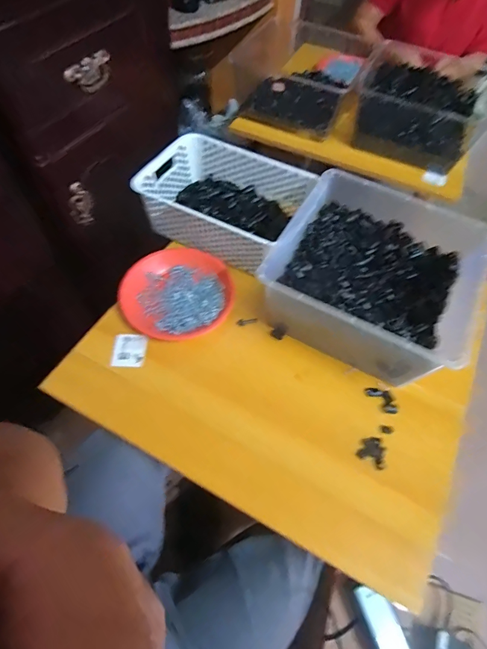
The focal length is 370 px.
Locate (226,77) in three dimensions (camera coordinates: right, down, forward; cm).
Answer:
(-6.9, -102.9, 152.8)

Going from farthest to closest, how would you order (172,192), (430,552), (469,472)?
(469,472)
(172,192)
(430,552)

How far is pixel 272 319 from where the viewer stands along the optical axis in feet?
2.099

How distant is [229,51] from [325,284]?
51.24 inches

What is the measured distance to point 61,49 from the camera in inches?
20.40

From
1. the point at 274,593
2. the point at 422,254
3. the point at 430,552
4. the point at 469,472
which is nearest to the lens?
the point at 430,552

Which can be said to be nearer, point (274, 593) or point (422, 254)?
point (274, 593)

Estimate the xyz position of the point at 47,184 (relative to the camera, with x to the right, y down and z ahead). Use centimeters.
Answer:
(-32.3, -23.1, 60.4)

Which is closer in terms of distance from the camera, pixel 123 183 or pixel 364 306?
pixel 364 306

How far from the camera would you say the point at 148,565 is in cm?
56.3

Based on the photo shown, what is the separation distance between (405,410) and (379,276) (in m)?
0.242

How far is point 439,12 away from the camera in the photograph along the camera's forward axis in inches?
43.07

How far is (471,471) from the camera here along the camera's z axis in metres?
1.096

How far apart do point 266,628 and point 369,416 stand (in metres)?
0.341

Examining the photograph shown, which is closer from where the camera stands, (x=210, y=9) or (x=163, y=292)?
(x=163, y=292)

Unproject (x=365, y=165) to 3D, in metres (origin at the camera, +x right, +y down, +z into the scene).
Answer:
(0.315, -0.411, 0.946)

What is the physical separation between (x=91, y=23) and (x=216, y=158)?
0.293 m

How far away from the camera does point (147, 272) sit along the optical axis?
66.5 centimetres

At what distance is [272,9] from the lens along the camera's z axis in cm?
132.1

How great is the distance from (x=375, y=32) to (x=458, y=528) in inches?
59.21

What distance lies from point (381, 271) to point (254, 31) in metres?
1.251

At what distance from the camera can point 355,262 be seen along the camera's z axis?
67.5cm

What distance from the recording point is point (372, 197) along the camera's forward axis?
658mm
